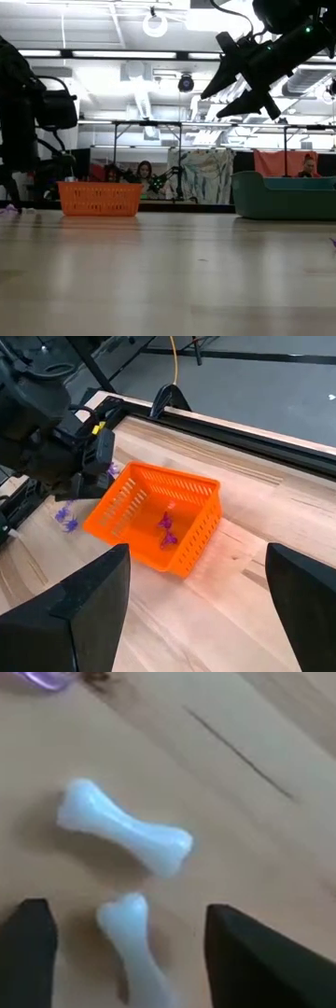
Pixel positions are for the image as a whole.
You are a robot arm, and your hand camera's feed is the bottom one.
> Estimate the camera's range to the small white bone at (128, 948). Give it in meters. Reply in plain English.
Roughly 0.110 m from the viewpoint.
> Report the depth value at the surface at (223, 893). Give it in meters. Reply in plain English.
Close to 0.116 m.
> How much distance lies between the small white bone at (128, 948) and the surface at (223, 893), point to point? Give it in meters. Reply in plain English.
About 0.021 m.
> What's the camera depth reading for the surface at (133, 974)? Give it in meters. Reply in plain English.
0.112 m or so.
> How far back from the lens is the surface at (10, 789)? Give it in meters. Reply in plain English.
0.098 m or so.
